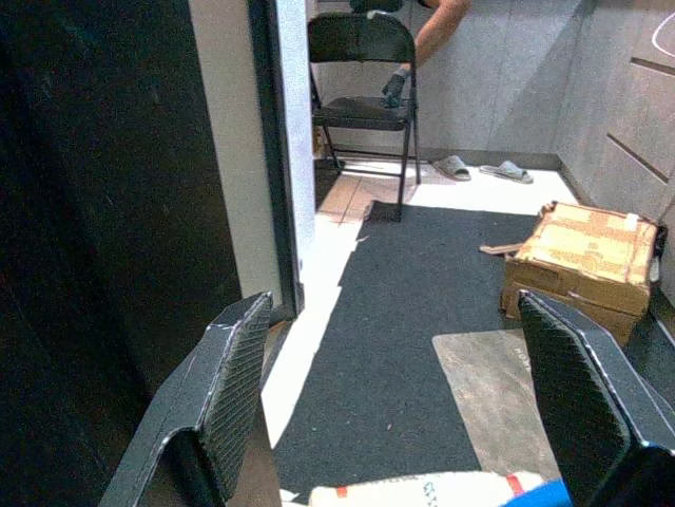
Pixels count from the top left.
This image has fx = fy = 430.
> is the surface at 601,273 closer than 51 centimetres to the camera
No
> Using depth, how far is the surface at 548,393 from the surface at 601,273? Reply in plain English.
In the real scene, the surface at 548,393 and the surface at 601,273 are separated by 104.2 centimetres, point to point.
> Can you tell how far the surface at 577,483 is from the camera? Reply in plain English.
In camera coordinates, the surface at 577,483 has a depth of 7.8 centimetres.
